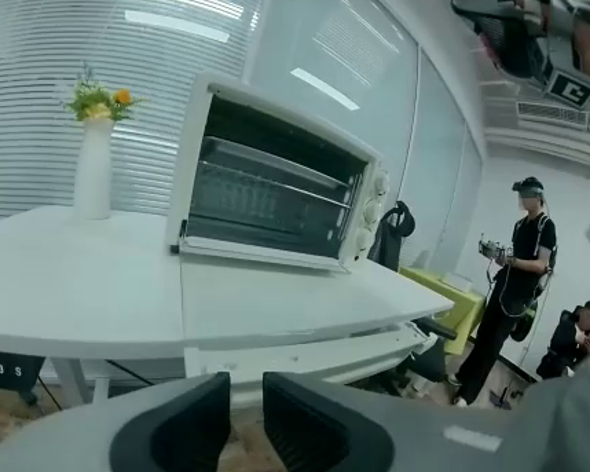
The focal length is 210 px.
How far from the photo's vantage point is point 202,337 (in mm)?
134

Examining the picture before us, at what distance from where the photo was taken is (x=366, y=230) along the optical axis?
45.9 cm

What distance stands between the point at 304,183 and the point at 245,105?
0.175 meters

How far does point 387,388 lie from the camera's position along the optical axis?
1.160 meters

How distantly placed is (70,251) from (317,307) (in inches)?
13.63

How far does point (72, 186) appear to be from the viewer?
419 millimetres

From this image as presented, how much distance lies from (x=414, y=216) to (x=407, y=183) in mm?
293

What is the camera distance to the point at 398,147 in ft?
4.059

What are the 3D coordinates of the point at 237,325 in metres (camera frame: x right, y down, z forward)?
(-0.049, 0.078, 0.165)

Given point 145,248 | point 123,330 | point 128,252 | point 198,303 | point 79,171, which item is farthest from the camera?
point 79,171

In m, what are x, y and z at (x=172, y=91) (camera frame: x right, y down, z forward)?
(-0.362, -0.496, 0.552)

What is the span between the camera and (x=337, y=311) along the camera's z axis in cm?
26.8

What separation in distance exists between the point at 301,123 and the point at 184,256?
0.932 ft

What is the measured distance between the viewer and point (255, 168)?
0.344 meters

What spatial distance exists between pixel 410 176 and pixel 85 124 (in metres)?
1.626

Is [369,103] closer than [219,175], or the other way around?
[219,175]

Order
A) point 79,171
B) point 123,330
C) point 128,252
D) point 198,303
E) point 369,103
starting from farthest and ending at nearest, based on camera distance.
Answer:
point 369,103 → point 79,171 → point 128,252 → point 198,303 → point 123,330

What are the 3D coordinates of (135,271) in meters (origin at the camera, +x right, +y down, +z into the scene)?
(-0.183, 0.036, 0.191)

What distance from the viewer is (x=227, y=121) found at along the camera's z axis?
304 mm

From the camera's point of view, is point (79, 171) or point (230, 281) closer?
point (230, 281)

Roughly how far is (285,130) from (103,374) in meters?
1.054

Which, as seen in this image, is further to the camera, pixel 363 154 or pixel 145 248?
pixel 363 154

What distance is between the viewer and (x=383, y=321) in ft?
0.977
